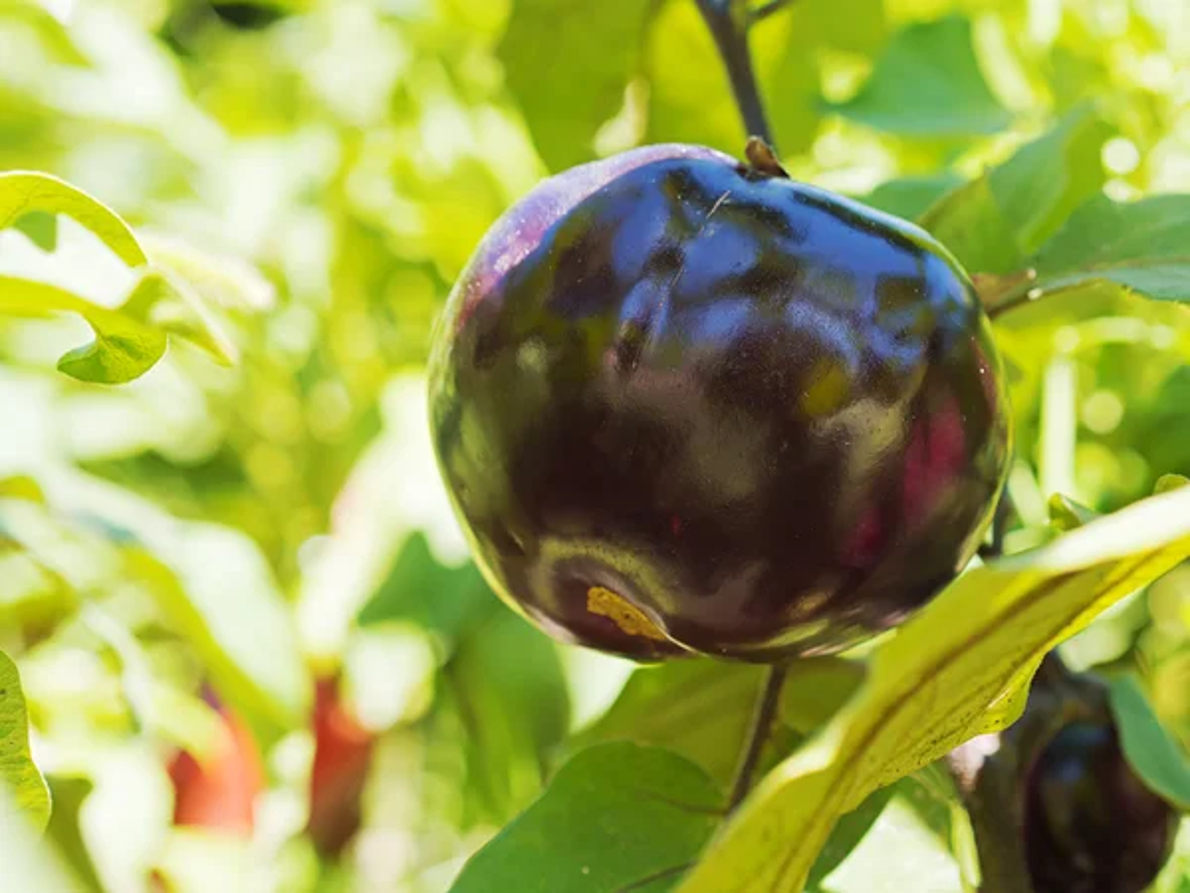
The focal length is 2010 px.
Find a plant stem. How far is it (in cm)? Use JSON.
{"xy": [758, 733], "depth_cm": 45.4}
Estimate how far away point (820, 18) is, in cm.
65.7
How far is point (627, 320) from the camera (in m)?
0.384
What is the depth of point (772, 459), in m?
0.378
